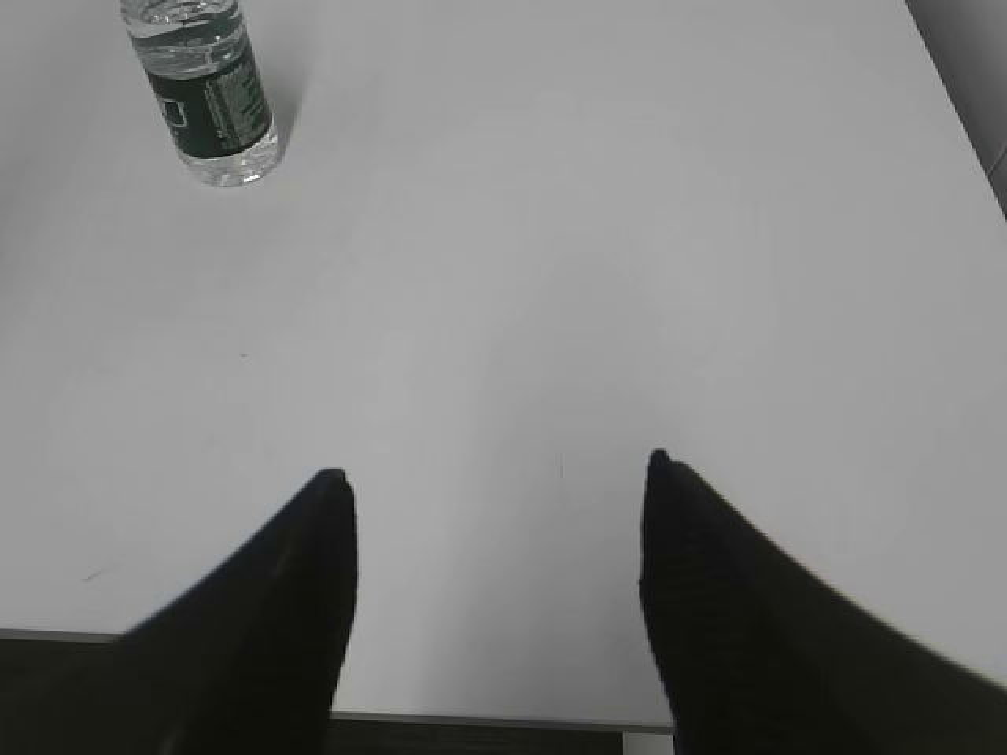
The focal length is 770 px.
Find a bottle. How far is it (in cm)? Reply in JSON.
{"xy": [191, 43], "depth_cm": 38.9}
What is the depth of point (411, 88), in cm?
52.3
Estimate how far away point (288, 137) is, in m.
0.494
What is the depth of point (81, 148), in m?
0.488
